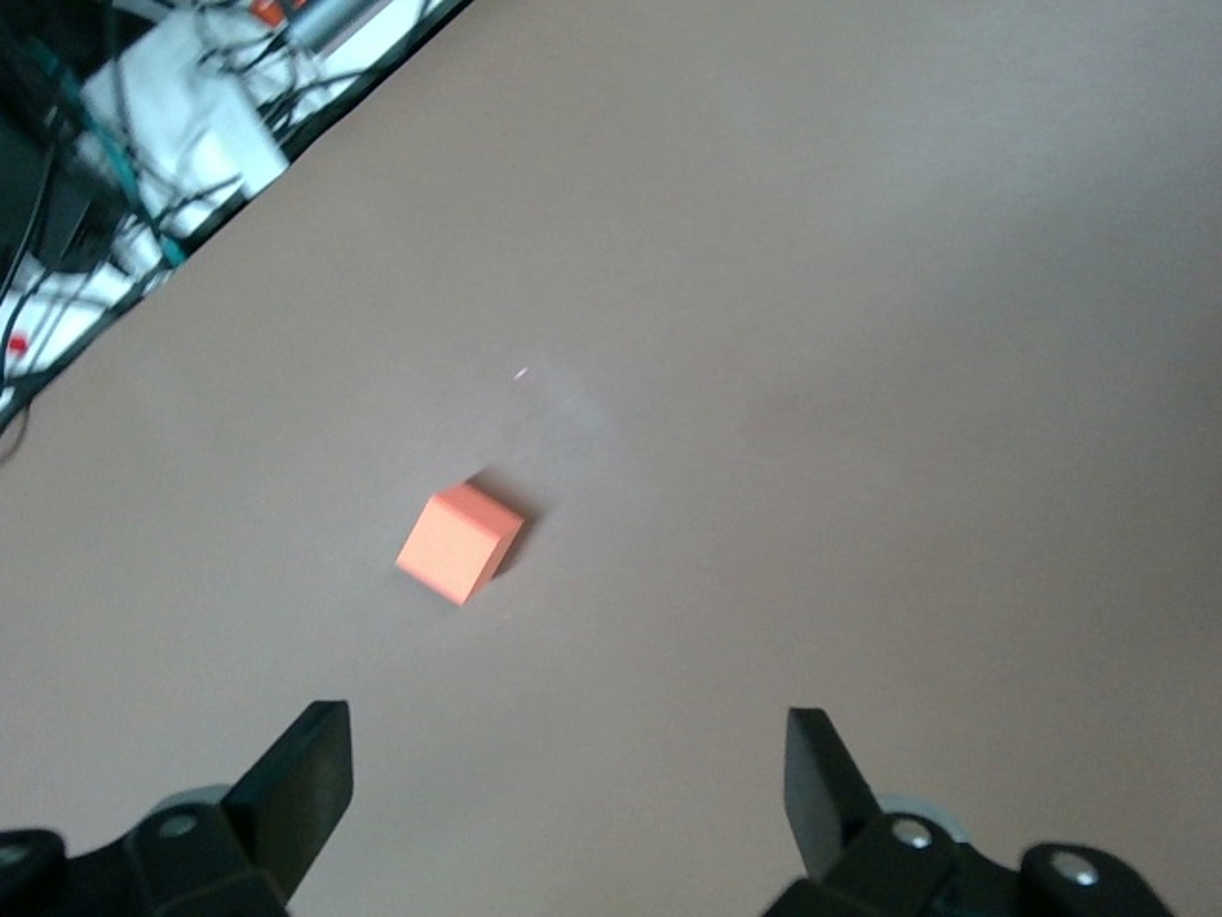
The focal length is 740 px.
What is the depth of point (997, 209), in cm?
51.3
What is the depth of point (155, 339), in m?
0.621
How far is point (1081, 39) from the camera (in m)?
0.490
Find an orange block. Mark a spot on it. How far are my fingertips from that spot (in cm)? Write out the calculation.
Where the fingertips would meet: pixel (570, 746), depth ≈ 16.4 cm
Orange block: pixel (461, 539), depth ≈ 53.8 cm
Ahead = object depth − fingertip depth = 53.8 − 16.4 = 37.4 cm
Right of the fingertips ≈ -10.3 cm
Down from the fingertips ≈ -0.9 cm
Total distance = √(ahead² + right² + down²) = √(37.4² + (-10.3)² + (-0.9)²) = 38.8 cm
